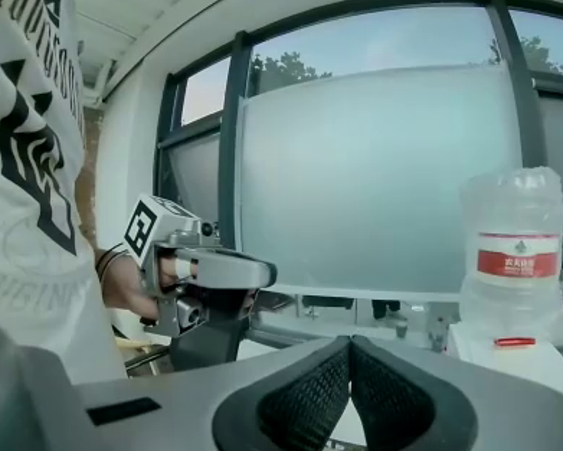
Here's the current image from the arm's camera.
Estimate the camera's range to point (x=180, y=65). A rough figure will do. It's roughly 6 feet from the lens.
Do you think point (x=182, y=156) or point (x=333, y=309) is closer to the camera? Point (x=333, y=309) sits closer.
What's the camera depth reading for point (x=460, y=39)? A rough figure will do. It's about 2 feet away.
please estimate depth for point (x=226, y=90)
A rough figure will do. Roughly 5 feet from the viewpoint.
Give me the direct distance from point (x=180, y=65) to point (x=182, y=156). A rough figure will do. roughly 3 feet
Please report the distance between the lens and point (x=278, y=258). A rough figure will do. Point (x=278, y=258) sits about 4 feet away.
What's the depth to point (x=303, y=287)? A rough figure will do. About 4 feet.
